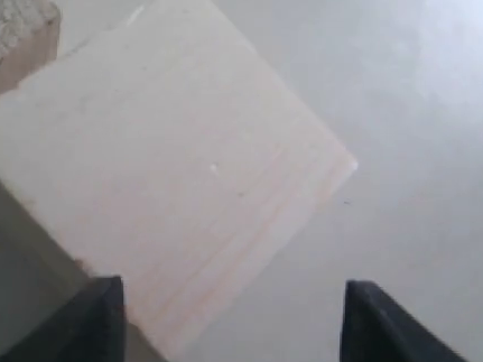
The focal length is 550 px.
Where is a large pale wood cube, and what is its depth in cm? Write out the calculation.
Position in the image: (158, 160)
Edge pixels: (54, 62), (261, 269)
Size in the image = √((261 - 54)² + (269 - 62)²) = 293 px
Real size ≈ 7.5 cm
Depth = focal length · real size / size in the image = 550 · 7.5 / 293 = 14.1 cm
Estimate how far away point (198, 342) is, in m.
0.21
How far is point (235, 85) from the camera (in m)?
0.16
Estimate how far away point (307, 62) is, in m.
0.26
